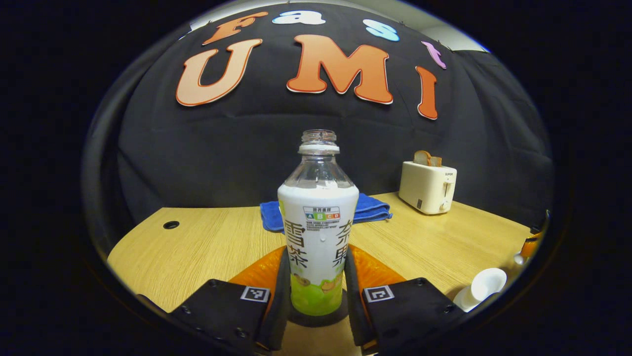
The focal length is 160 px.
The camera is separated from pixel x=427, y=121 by 0.526 m.
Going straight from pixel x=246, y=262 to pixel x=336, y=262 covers 0.202 m.
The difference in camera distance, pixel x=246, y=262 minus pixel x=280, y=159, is -0.232 m.
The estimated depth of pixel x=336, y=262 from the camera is 0.107 m.
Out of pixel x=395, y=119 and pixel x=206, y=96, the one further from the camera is pixel x=395, y=119.
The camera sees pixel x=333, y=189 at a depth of 0.096 m.
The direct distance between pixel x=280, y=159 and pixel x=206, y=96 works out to 0.350 m.
